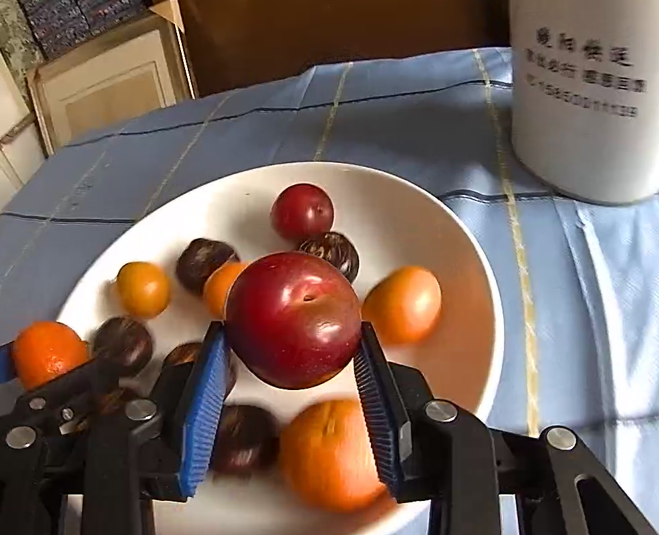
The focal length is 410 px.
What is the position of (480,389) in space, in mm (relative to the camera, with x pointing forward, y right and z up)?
(152, 61, -49)

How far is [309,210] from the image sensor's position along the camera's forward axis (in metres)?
0.24

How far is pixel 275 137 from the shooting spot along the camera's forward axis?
0.38 metres

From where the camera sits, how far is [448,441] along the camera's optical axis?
72 millimetres

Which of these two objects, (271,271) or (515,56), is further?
(515,56)

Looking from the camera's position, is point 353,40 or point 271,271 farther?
point 353,40

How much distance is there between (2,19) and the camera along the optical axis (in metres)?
0.88

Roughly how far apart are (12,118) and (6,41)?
292 mm

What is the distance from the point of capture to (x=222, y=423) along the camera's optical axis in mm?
161

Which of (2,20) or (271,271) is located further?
(2,20)

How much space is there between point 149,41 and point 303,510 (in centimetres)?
115.2

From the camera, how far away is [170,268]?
0.904 feet

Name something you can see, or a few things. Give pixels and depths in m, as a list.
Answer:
- orange (48,352): 0.144 m
- red plum (294,319): 0.111 m

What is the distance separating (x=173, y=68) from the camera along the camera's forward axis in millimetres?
963

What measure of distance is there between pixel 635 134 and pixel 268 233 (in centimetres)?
25.7

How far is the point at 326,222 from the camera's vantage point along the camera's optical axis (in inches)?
9.86

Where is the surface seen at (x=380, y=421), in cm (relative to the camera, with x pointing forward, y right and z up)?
(8.8, 1.2, -3.5)

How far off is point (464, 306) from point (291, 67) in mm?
972
